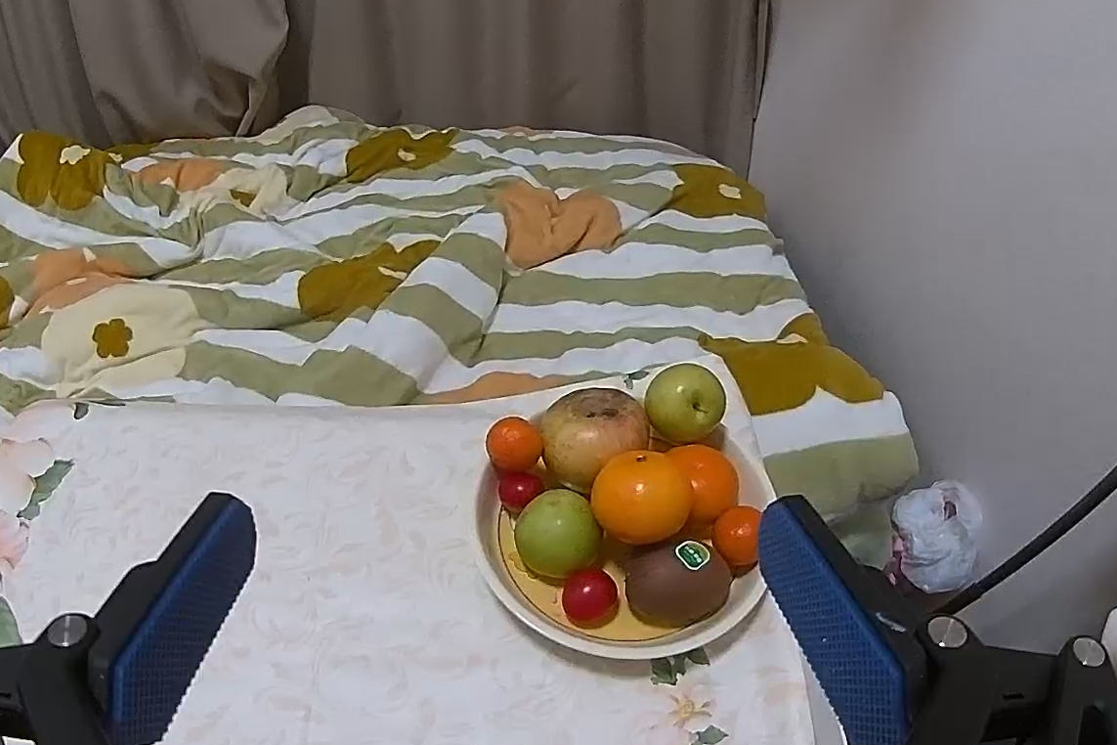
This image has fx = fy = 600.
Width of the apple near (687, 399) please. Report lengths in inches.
Roughly 2.1 in.
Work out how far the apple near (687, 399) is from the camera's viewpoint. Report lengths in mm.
Roughly 372 mm.
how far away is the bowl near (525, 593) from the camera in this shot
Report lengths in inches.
Roughly 13.3 in.
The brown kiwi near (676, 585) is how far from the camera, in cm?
Roughly 30.7 cm.
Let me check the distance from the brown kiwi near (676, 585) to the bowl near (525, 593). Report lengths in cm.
Roughly 9.1 cm.
